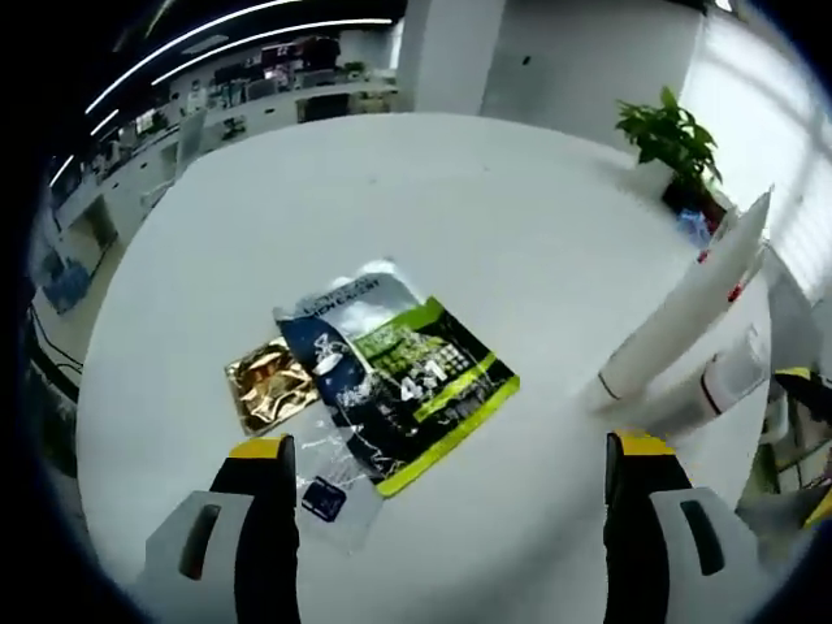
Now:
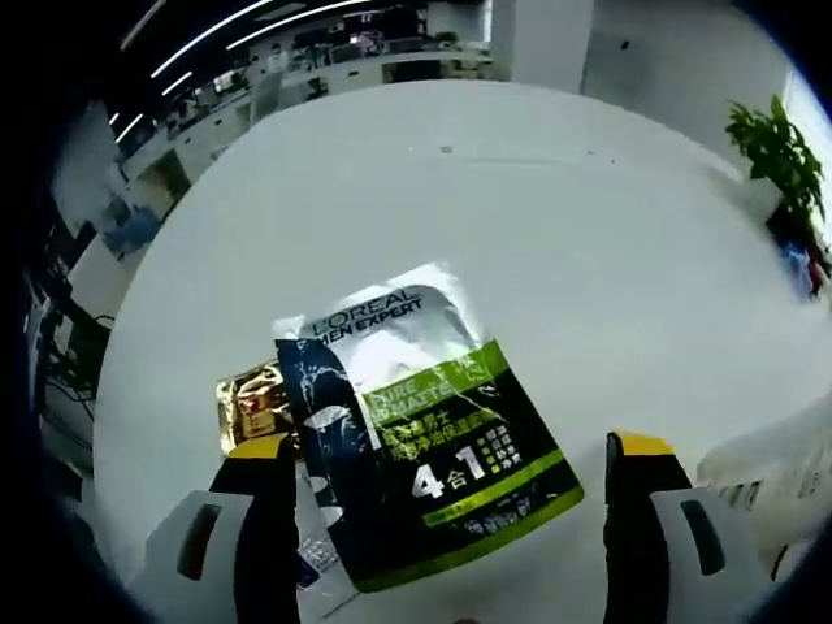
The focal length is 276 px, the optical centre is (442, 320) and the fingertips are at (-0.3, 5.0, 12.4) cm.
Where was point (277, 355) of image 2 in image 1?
[280, 331]
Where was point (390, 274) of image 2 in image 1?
[352, 268]
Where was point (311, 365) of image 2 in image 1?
[309, 334]
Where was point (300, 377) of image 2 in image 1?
[303, 343]
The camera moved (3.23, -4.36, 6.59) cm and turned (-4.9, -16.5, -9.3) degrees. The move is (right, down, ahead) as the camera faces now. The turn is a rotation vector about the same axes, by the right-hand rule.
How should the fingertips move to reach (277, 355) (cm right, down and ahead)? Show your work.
Match in image 1: (280, 331)
Lens distortion: significant, but it mostly cancels in the depth
With the camera's turn undone = (280, 331) rotated by (4.9, 16.5, 9.3) degrees = (375, 290)
Parallax in x = 375 - 277 = 98 px
Pixels from centre = 375 - 442 = -67 px
Depth = (focal length · move right - pixels from centre · move ahead) / parallax = (276 · 3.23 - (-67) · 6.59) / 98 = (891.48 - (-441.53)) / 98 = 1333.01 / 98 = 13.6 cm
Right of the camera ≈ -9.4 cm
Down from the camera ≈ 2.0 cm
From the fingertips = (right, down, depth) - fingertips = (-9.4, 2.0, 13.6) - (-0.3, 5.0, 12.4) = (-9.1, -3.0, 1.2) cm
Between the fingers? no
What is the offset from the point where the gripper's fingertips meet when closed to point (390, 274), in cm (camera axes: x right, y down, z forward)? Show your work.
Match in image 1: (352, 268)
Lens distortion: too large to triangulate
Depth by eye ≈ 17.2 cm
Right of the camera = (x - centre x) · depth / focal length = (390 - 442) · 17.2 / 276 = -3.2 cm
Down from the camera = (y - centre y) · depth / focal length = (274 - 320) · 17.2 / 276 = -2.9 cm
From the fingertips = (right, down, depth) - fingertips = (-3.2, -2.9, 17.2) - (-0.3, 5.0, 12.4) = (-2.9, -7.9, 4.8) cm
Between the fingers? no
